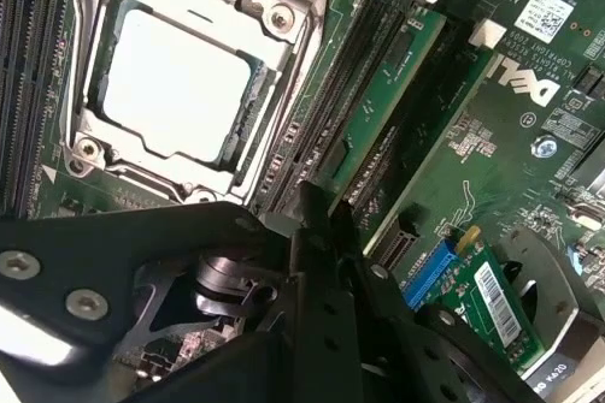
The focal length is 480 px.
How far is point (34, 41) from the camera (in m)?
0.161
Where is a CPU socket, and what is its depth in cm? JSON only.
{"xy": [193, 54], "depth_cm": 15.3}
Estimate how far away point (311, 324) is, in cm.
8.8
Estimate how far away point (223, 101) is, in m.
0.160
